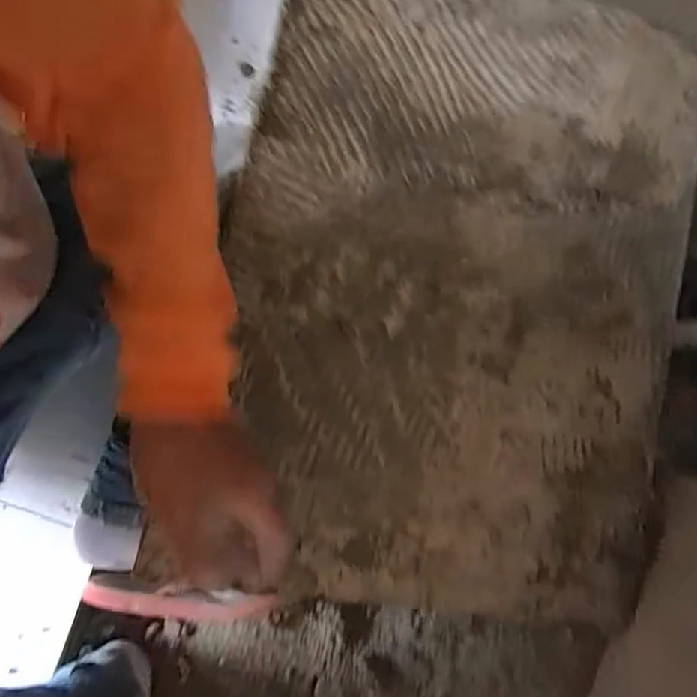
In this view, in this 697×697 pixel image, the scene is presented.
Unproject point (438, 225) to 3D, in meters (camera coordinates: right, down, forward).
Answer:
(0.080, -0.110, 0.442)

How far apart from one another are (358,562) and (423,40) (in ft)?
1.52

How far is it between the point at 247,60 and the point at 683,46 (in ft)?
1.49

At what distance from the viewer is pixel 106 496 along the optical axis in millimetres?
461

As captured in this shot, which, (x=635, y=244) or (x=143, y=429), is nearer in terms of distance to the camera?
(x=143, y=429)

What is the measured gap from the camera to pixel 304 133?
1.383 ft

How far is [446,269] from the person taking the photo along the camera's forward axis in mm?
446

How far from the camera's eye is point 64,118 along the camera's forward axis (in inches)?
10.00

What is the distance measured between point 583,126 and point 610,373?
0.24 metres

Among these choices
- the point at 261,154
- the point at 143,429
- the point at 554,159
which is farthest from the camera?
the point at 554,159

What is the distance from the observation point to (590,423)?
0.48m

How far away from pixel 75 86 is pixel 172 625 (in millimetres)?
507

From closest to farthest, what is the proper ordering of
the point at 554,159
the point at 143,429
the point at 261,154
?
the point at 143,429 < the point at 261,154 < the point at 554,159

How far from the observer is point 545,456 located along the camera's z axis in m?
0.47

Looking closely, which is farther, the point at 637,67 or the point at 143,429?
the point at 637,67

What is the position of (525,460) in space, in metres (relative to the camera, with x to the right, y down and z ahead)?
(0.161, 0.100, 0.470)

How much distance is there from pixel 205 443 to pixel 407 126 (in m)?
0.32

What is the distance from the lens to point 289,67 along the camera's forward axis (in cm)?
41.5

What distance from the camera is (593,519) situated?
49.1 centimetres

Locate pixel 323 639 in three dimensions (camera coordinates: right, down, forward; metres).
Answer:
(-0.024, 0.286, 0.532)

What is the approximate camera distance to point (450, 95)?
44.4 cm

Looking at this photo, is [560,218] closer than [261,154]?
No

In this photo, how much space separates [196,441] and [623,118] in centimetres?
47.6
